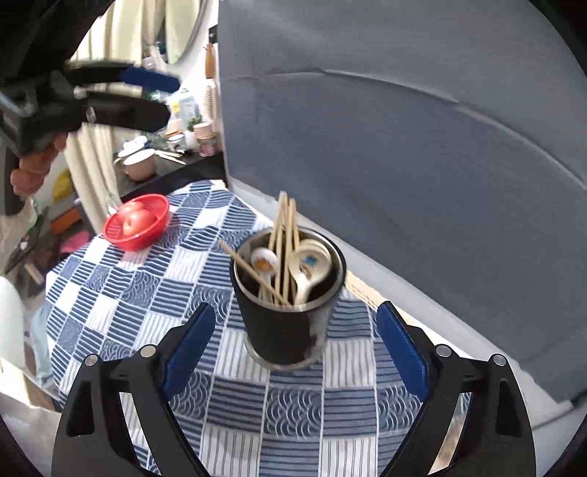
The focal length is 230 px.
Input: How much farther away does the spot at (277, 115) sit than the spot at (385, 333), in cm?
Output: 29.4 cm
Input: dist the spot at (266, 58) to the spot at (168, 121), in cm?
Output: 39.2 cm
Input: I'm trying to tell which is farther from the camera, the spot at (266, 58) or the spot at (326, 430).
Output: the spot at (266, 58)
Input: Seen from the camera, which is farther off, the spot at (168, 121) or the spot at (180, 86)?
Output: the spot at (180, 86)
